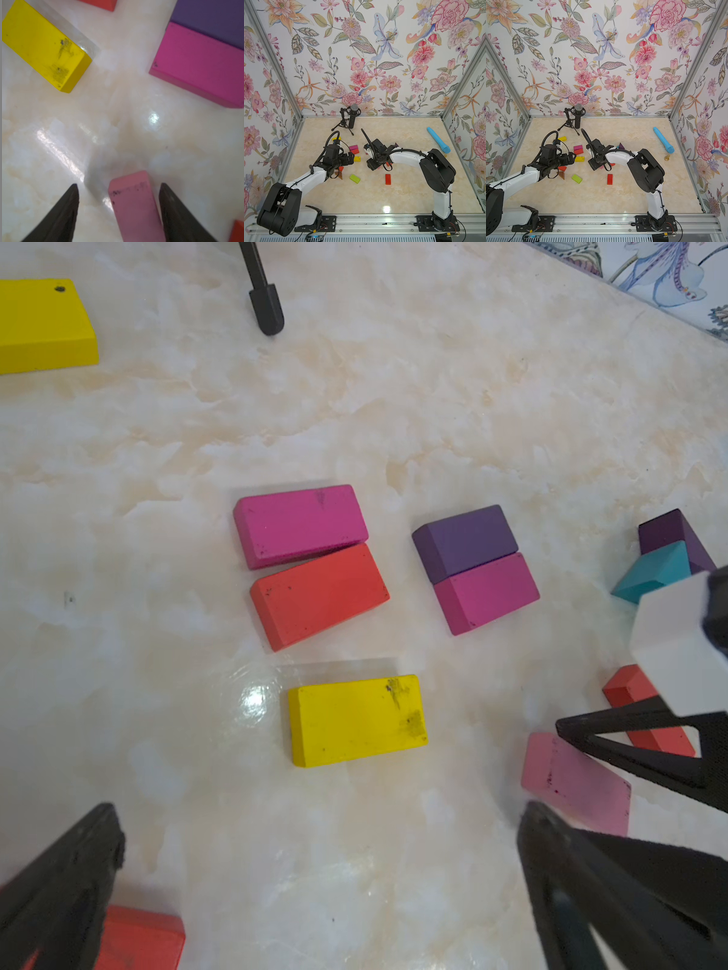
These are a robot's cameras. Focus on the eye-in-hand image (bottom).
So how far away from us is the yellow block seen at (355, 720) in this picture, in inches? approx. 6.8 inches
